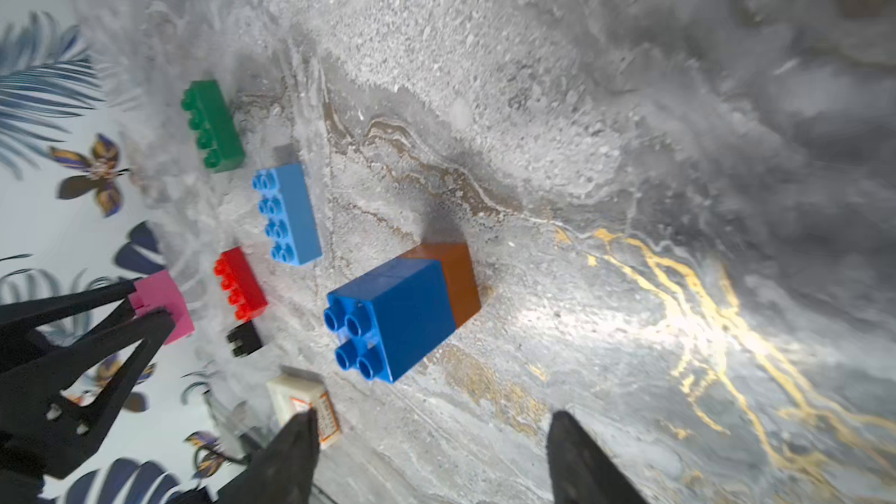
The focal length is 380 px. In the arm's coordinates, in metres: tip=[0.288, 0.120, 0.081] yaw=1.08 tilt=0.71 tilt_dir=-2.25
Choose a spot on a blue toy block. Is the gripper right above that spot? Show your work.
Blue toy block: pixel (279, 184)
Where the gripper would land: (560, 305)
Error right in the image ≈ -0.181 m
Error up in the image ≈ 0.018 m
Image right, in the arm's axes = (cos(yaw), sin(yaw)) = (cos(1.08), sin(1.08)) = (0.471, 0.882)
Image up, in the arm's axes = (-sin(yaw), cos(yaw)) = (-0.882, 0.471)
Move = error right × image right + error up × image up = -0.181 × (0.471, 0.882) + 0.018 × (-0.882, 0.471) = (-0.101, -0.151) m
Target = tip + move = (0.288, 0.120) + (-0.101, -0.151) = (0.187, -0.031) m
Length of the move = √((-0.101)² + (-0.151)²) = 0.182 m
Lined up (within 0.02 m)? 0.182 ≥ 0.02, so no
